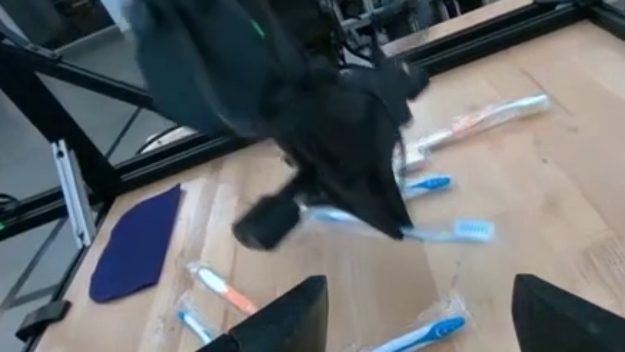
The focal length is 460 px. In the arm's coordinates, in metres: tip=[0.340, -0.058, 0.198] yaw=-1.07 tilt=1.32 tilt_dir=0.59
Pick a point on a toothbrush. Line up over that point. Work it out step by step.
Toothbrush: pixel (436, 331)
Going straight down, the gripper lands: below the picture
Offset right in the picture ~ -0.025 m
Offset up in the picture ~ 0.137 m
Picture right, in the arm's axes = (cos(yaw), sin(yaw)) = (cos(-1.07), sin(-1.07)) = (0.480, -0.877)
Picture up, in the arm's axes = (-sin(yaw), cos(yaw)) = (0.877, 0.480)
Move = offset right * picture right + offset up * picture up = -0.025 * (0.480, -0.877) + 0.137 * (0.877, 0.480) = (0.108, 0.088) m
Target = tip + move = (0.340, -0.058) + (0.108, 0.088) = (0.448, 0.030) m
Length of the move = sqrt(0.108**2 + 0.088**2) = 0.139 m
Lined up already (within 0.02 m)? 0.139 >= 0.02, so no
